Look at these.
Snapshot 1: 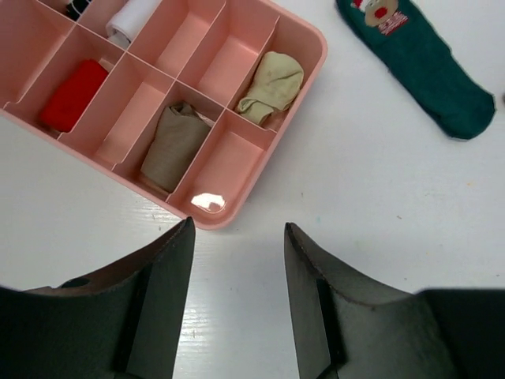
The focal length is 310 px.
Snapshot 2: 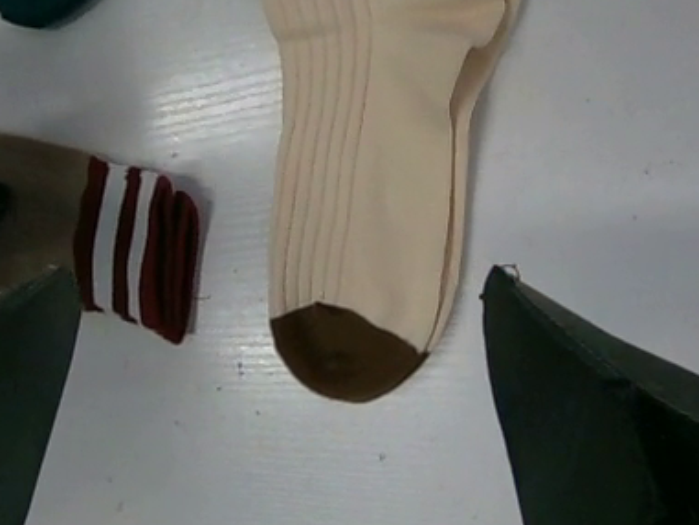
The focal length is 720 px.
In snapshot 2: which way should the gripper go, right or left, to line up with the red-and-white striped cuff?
Left.
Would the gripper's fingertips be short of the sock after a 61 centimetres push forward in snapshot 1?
No.
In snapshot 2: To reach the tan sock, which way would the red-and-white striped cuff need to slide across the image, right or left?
Right.
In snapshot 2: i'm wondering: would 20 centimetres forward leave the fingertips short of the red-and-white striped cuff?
No.
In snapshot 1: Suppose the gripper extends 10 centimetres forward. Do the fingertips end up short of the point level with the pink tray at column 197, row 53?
Yes.
